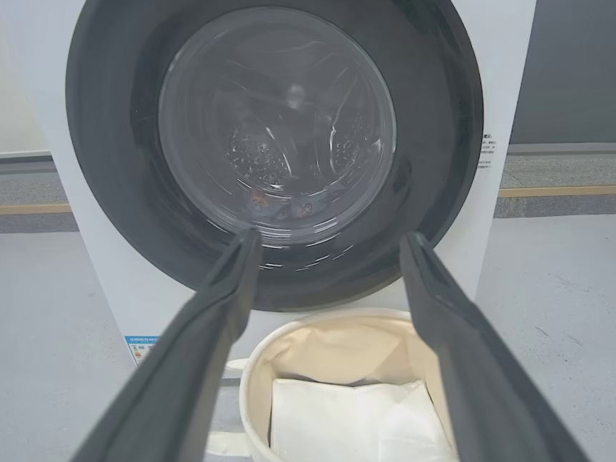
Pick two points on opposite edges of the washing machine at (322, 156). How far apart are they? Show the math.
Physical size ≈ 63.0 cm
Endpoints: (53, 156), (504, 156)
Size in the image = 504 − 53 = 451 px
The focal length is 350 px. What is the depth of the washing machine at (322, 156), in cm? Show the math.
Distance from the camera = focal length × physical size ÷ size in the image = 350 × 63.0 ÷ 451 = 48.9 cm
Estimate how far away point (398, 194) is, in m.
0.49
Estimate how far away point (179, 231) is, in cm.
50.3
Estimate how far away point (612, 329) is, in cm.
85.4
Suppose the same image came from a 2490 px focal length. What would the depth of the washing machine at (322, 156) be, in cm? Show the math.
Distance from the camera = focal length × physical size ÷ size in the image = 2490 × 63.0 ÷ 451 = 347.8 cm
